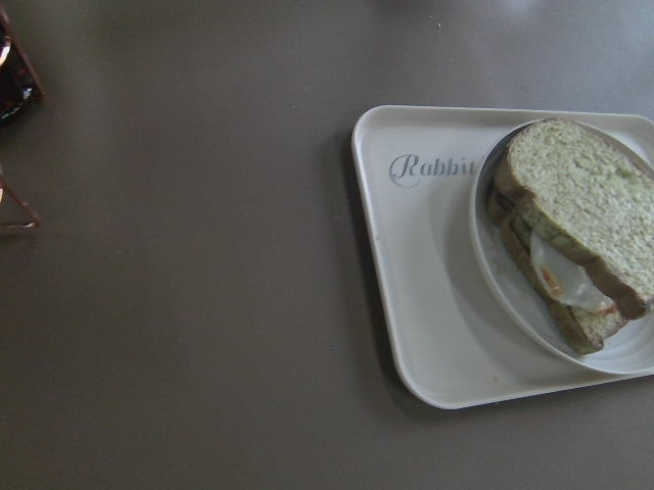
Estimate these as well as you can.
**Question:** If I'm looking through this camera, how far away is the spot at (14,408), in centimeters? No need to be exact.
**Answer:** 30 centimeters

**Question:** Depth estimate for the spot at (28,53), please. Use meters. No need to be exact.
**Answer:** 0.37 meters

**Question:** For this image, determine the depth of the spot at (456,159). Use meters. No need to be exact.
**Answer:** 0.41 meters

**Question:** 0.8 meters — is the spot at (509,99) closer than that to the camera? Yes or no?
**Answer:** yes

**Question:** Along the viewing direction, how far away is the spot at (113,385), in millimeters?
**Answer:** 311 millimeters

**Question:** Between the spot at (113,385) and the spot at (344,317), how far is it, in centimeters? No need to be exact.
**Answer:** 16 centimeters

